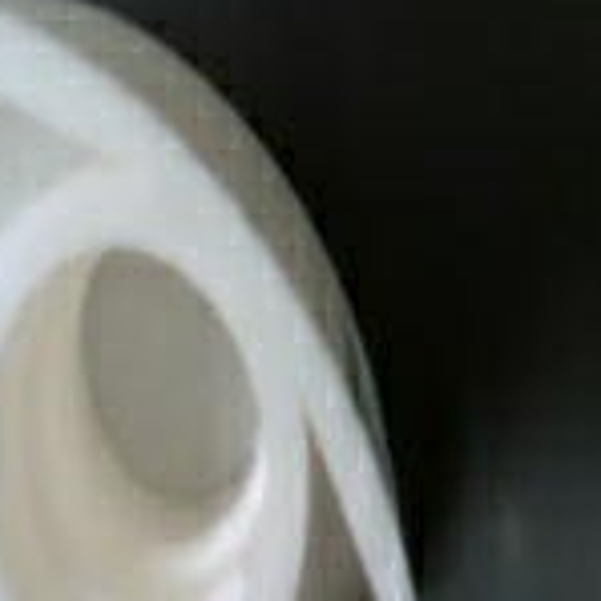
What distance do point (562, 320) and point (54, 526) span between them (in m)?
0.068

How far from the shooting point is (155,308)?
89 mm

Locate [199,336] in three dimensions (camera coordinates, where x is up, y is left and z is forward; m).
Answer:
(-0.003, 0.013, 0.087)

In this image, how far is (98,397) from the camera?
7.9 cm

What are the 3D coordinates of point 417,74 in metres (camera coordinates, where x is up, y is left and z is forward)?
(0.017, -0.015, 0.084)

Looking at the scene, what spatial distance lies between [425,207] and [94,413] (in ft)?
0.146

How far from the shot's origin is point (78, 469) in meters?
0.078

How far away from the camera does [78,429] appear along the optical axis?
0.078 m

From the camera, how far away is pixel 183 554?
78 millimetres

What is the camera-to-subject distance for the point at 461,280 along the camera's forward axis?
0.087 m

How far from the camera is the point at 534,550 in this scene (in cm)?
9.3

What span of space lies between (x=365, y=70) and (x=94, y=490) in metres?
0.045

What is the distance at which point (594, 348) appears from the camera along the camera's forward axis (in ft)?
0.291

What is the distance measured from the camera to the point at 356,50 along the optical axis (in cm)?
8.3

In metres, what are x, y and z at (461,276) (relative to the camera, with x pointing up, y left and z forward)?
(0.002, -0.023, 0.087)

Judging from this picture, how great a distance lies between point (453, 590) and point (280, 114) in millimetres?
47
